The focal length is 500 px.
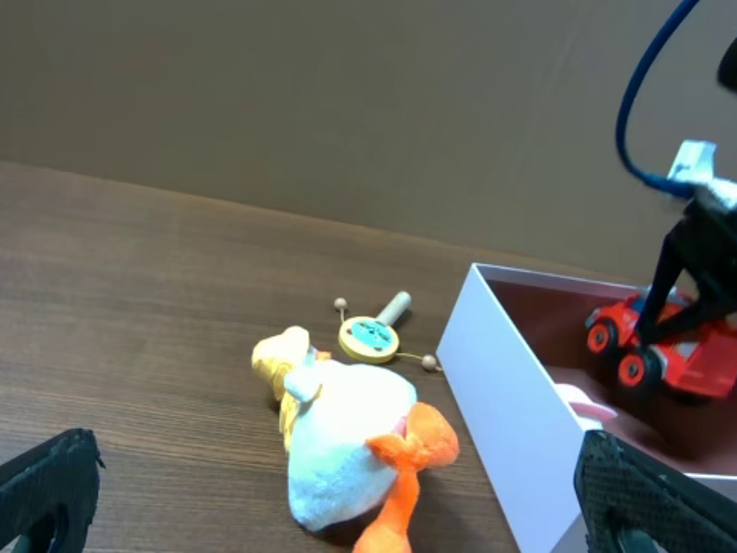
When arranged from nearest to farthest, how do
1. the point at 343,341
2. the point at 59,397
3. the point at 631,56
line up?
the point at 59,397 → the point at 343,341 → the point at 631,56

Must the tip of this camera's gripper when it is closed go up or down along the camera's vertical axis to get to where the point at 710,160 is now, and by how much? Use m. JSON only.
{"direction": "up", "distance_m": 0.118}

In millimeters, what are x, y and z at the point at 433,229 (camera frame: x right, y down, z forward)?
(82, -60, 644)

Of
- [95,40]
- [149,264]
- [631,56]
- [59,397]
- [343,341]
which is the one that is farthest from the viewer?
[631,56]

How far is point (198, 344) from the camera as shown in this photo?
0.363 metres

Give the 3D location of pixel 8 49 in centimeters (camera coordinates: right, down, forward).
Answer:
(-37.0, -23.3, 48.8)

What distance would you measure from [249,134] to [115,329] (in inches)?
11.41

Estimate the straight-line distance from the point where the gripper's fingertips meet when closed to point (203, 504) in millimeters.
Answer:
202

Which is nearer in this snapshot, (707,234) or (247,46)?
(707,234)

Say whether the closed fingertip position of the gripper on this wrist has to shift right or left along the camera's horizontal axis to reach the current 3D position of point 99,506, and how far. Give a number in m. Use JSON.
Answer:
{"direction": "left", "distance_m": 0.130}

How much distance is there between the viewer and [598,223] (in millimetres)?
660

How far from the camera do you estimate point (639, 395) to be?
0.379 meters

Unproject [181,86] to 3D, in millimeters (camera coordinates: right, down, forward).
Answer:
(-201, -204, 524)

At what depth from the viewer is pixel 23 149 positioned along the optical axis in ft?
1.772

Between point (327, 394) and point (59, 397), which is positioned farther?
point (59, 397)

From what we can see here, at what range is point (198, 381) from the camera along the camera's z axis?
33.3 centimetres

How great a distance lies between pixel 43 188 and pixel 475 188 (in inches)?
19.24

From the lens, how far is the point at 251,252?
50.1 cm

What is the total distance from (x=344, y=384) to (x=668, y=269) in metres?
0.250

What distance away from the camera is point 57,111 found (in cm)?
52.4

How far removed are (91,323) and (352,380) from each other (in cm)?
21.5

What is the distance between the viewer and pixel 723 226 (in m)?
0.314

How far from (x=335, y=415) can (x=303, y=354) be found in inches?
2.75

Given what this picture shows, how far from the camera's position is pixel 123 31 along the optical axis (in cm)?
49.0

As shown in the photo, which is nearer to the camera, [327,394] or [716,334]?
[327,394]

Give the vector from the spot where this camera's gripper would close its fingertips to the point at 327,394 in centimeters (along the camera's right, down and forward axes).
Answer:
(-1.5, 2.7, 16.2)

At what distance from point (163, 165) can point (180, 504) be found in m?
0.423
